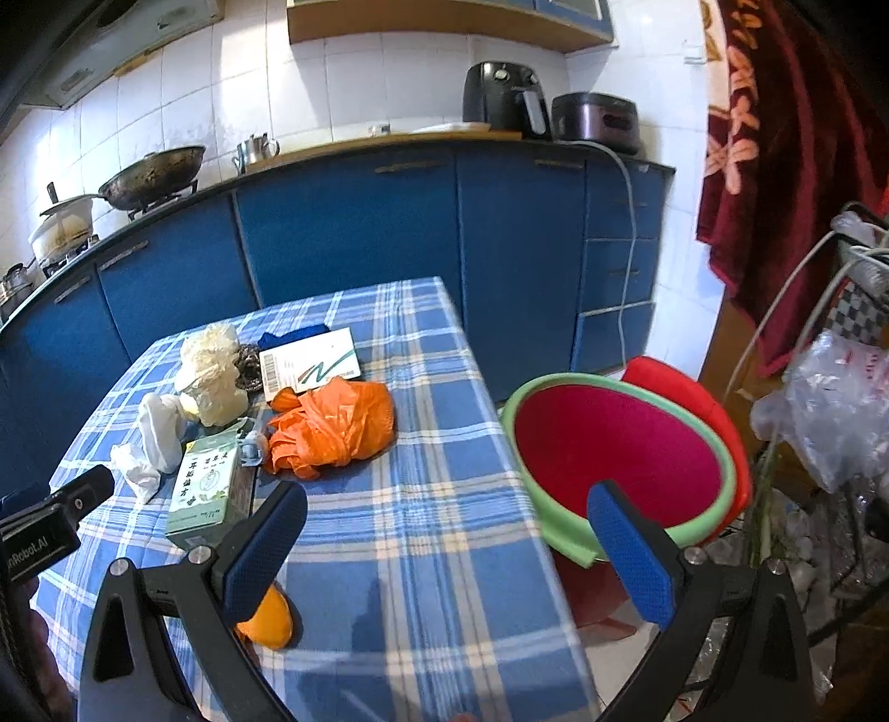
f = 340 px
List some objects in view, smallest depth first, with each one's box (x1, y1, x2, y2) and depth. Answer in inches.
- green cardboard box: [166, 424, 256, 551], 6.8 in
- white crumpled tissue: [137, 393, 187, 474], 8.1 in
- orange plastic bag: [264, 377, 394, 480], 8.6 in
- white crumpled tissue: [174, 323, 248, 427], 8.6 in
- green plastic bucket: [501, 373, 736, 568], 8.7 in
- white box: [260, 328, 361, 402], 11.2 in
- rice cooker: [551, 92, 642, 155], 27.4 in

